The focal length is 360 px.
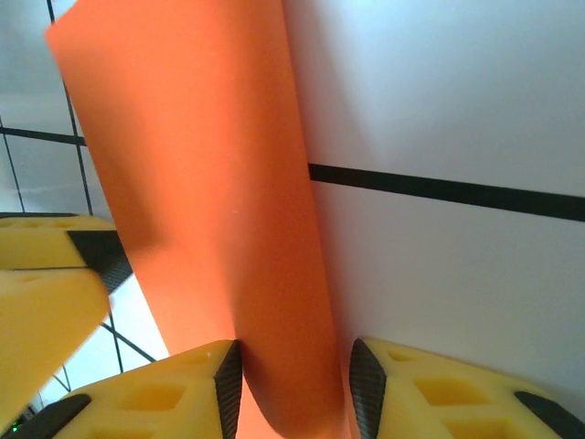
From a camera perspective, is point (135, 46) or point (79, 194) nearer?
point (135, 46)

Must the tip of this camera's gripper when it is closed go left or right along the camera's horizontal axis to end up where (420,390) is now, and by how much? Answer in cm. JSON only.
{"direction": "right", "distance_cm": 2.3}

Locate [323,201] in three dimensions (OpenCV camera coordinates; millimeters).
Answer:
(7, -5, 87)

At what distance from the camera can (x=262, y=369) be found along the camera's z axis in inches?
3.61

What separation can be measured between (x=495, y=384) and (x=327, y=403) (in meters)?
0.042

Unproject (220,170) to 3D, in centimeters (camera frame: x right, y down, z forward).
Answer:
(-1.5, -1.1, 7.8)

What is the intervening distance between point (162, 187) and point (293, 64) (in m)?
0.047

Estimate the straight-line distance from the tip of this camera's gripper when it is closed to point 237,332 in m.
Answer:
0.017

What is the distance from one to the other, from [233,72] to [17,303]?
73mm

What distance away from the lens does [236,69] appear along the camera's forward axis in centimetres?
7.0

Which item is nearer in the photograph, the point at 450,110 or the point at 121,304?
the point at 450,110

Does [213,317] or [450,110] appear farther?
[213,317]

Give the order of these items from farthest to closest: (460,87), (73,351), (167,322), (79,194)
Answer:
(79,194) → (167,322) → (73,351) → (460,87)

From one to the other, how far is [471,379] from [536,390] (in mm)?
12

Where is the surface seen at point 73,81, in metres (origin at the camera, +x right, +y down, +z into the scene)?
(-0.068, -0.044, 0.111)

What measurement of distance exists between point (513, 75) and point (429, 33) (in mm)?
16

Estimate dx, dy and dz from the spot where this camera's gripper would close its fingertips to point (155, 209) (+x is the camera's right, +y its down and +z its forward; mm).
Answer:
(-41, -38, 11)

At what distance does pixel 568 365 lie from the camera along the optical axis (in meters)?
0.064

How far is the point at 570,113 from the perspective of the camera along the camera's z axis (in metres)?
0.054

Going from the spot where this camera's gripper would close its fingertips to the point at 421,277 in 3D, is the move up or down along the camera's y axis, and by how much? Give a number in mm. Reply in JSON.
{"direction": "up", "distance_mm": 23}

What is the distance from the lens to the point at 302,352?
86mm

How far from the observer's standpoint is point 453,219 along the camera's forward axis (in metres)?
0.069

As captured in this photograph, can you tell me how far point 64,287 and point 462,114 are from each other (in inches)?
3.91

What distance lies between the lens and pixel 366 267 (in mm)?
84

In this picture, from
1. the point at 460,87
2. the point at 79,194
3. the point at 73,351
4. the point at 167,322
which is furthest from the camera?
the point at 79,194

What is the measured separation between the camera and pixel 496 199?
6.4 centimetres

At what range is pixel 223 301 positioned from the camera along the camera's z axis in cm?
9.4
